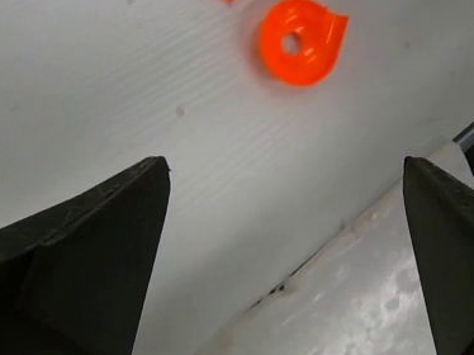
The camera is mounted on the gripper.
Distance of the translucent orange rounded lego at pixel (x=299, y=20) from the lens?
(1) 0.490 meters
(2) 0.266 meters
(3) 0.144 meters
2
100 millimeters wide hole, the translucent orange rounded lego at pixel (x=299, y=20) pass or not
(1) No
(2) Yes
2
